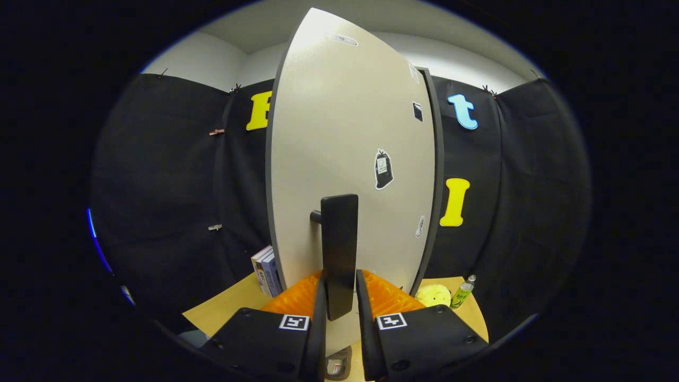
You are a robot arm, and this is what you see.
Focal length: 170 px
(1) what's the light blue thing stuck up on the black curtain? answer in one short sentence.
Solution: it's a lowercase letter t.
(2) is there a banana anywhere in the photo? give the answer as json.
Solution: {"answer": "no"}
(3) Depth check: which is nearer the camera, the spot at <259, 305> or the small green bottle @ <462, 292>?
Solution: the small green bottle @ <462, 292>
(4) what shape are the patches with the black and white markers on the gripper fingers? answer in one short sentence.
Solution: the marker patches are roughly square.
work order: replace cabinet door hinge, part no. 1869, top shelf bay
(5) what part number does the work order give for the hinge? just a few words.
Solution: part no. 1869
